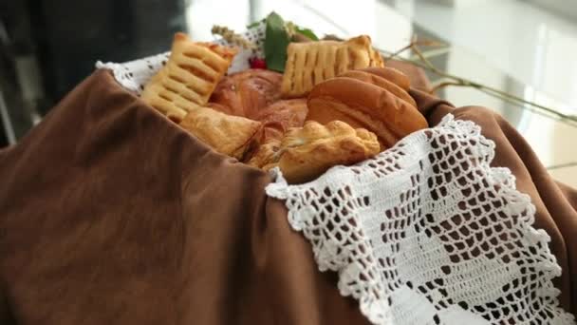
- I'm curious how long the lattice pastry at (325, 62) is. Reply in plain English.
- Looks like 10.2 centimetres.
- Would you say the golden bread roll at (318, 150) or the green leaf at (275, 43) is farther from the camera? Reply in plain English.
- The green leaf is further.
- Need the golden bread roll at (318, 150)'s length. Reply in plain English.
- I'd put the golden bread roll at (318, 150) at 11.5 centimetres.
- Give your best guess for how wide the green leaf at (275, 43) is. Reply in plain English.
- I'd say 3.0 centimetres.
